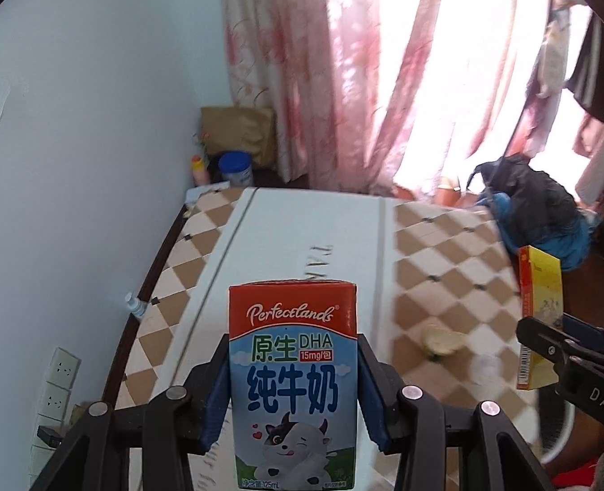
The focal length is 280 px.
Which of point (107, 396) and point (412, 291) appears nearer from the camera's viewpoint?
point (412, 291)

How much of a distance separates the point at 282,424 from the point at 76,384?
71.3 centimetres

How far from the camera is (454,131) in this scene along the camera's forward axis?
0.82 metres

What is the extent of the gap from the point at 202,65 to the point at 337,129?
1.921 feet

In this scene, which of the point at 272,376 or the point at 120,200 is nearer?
the point at 272,376

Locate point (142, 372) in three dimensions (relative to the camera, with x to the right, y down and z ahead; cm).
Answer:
(-19.7, 15.3, 27.0)

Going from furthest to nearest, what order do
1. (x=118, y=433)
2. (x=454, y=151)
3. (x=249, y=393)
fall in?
1. (x=454, y=151)
2. (x=249, y=393)
3. (x=118, y=433)

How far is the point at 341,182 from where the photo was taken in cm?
102.9

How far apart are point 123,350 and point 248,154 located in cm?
83.7

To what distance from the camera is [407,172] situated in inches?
41.07

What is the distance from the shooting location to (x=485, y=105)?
76.3 centimetres

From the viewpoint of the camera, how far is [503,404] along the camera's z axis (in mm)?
230

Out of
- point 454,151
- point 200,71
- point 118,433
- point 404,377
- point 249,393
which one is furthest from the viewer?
point 454,151

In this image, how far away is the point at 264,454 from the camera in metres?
0.08

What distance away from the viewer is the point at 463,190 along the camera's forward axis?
1143 millimetres

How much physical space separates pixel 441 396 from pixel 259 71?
1.08m

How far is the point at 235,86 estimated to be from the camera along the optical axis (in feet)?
3.04

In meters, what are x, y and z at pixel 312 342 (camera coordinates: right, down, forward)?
(0.004, 0.034, 0.093)

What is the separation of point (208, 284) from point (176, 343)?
92 mm

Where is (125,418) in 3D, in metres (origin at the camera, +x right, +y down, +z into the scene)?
(-0.054, 0.052, 0.058)

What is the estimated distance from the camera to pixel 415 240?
0.40 metres

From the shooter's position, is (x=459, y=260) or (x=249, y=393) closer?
(x=249, y=393)

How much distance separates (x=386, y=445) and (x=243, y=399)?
53mm
